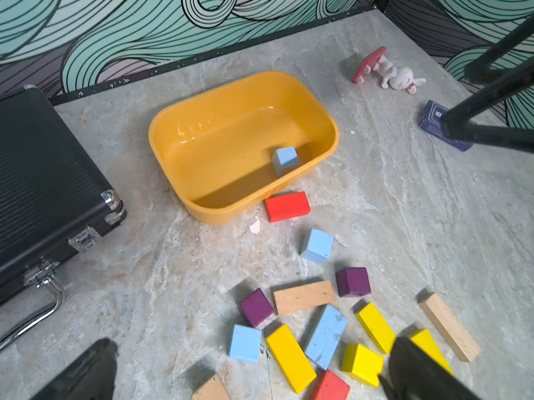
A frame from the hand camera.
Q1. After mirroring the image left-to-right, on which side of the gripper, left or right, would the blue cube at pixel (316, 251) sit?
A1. left

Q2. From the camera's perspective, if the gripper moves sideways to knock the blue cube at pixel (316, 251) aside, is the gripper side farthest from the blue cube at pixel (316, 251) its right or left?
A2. left

